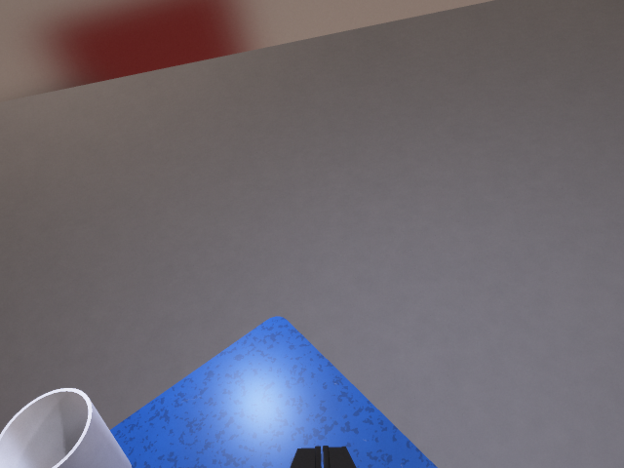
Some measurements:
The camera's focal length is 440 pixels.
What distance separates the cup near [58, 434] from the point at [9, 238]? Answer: About 2.53 metres.
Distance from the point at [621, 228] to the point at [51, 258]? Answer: About 2.55 metres, straight-line.
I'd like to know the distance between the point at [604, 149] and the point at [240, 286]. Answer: Estimated: 1.79 metres.
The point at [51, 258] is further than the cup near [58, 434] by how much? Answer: Around 1.84 metres deeper.
